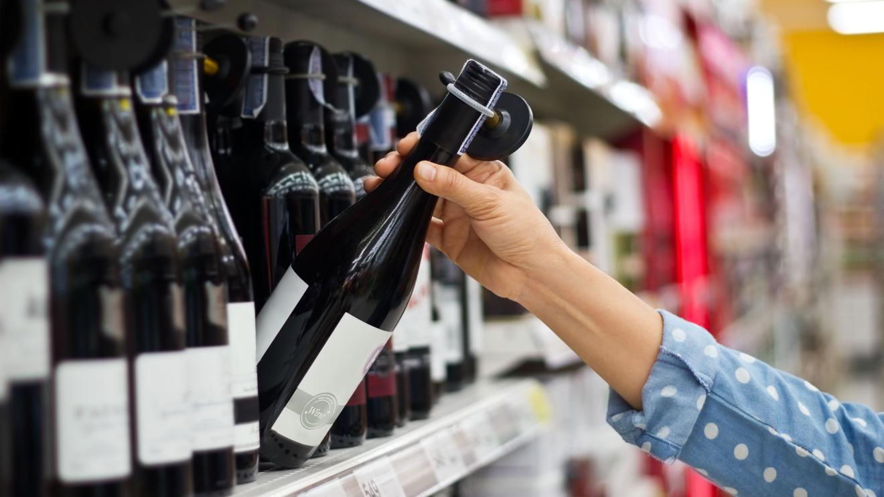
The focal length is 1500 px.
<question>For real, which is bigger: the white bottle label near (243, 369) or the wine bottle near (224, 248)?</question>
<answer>The wine bottle.</answer>
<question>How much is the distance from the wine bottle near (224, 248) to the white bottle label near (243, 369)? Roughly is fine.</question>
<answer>79 mm.</answer>
